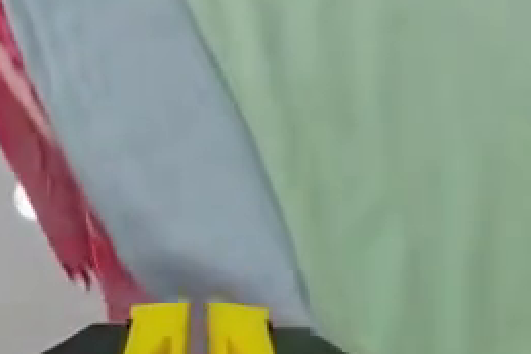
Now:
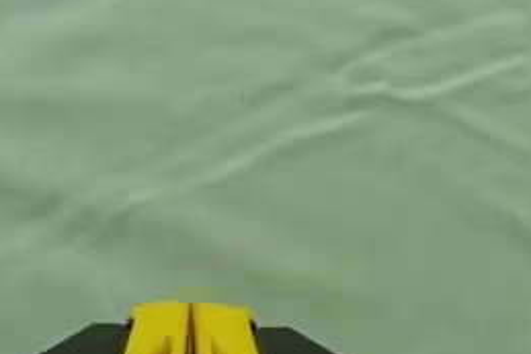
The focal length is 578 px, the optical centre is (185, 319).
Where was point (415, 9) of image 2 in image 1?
out of view
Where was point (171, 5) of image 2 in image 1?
out of view
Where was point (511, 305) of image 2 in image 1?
out of view
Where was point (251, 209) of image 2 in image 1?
out of view
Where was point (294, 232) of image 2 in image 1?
out of view
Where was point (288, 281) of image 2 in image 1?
out of view
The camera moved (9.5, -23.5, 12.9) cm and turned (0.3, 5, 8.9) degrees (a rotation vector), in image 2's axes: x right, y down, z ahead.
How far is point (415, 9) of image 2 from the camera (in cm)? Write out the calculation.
Match in image 1: out of view, so can't triangulate
Depth by eye ≈ 21.8 cm
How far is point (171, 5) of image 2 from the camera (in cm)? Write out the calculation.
Match in image 1: out of view, so can't triangulate
Depth by eye ≈ 20.9 cm
